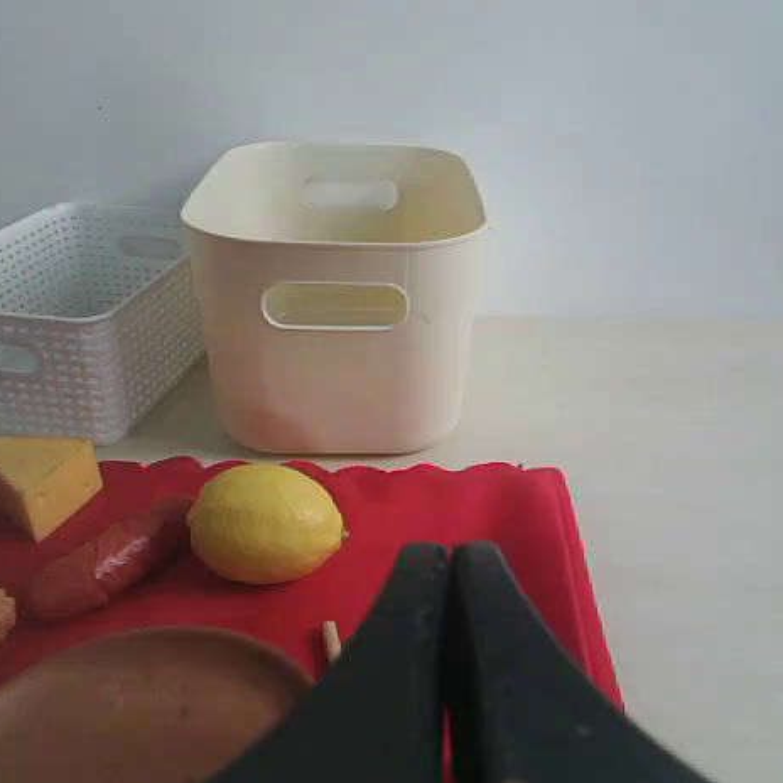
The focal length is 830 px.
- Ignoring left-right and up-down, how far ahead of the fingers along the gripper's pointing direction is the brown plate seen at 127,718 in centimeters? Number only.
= 16.2
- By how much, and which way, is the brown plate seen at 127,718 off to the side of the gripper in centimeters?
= 12.4 left
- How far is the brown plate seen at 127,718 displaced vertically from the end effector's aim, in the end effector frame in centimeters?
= 16.9 down
